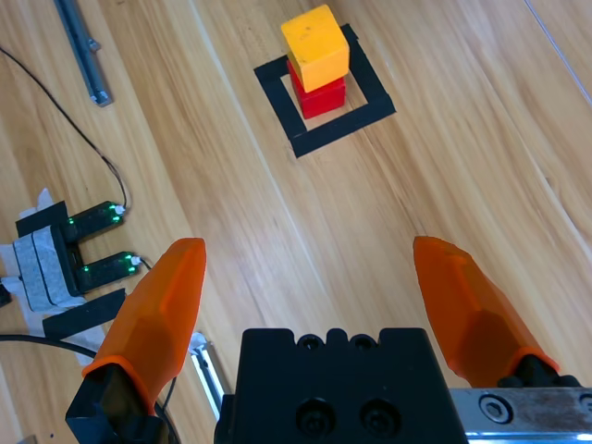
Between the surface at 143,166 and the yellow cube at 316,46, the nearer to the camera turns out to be the yellow cube at 316,46.
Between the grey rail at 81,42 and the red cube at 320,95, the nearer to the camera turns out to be the red cube.
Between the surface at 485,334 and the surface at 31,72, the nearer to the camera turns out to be the surface at 485,334.
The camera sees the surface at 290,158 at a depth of 34.2 centimeters.
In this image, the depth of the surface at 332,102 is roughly 32.6 centimeters.
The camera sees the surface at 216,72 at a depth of 36.0 centimeters.
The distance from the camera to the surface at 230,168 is 34.7 centimeters.
